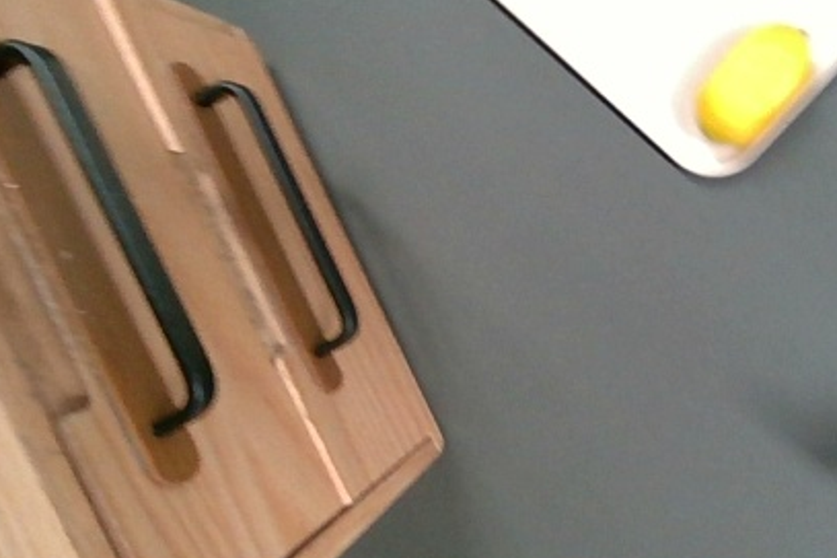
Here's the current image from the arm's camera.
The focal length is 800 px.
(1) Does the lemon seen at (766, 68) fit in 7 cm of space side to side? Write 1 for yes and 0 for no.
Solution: 1
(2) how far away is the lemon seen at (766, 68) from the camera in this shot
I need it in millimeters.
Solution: 468
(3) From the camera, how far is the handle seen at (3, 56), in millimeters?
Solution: 310
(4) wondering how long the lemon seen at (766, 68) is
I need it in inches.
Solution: 3.2
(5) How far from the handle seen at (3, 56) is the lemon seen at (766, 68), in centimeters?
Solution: 38.6
